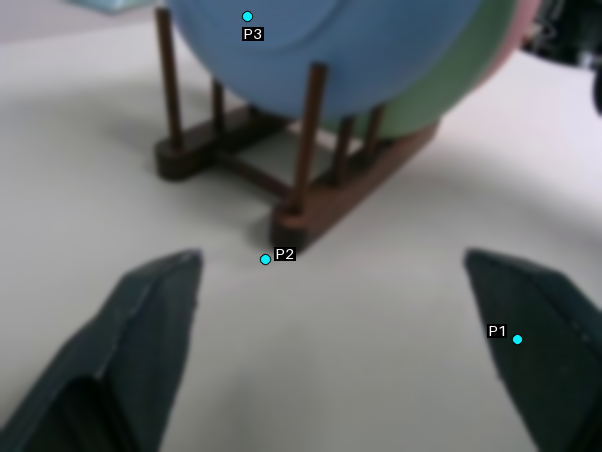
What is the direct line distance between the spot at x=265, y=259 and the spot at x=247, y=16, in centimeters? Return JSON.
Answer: {"estimate_cm": 11.6}
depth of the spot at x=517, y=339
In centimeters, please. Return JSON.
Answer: {"estimate_cm": 7.9}
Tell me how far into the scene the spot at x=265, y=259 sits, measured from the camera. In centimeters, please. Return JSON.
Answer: {"estimate_cm": 20.3}
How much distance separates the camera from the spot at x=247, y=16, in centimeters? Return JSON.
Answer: {"estimate_cm": 16.1}
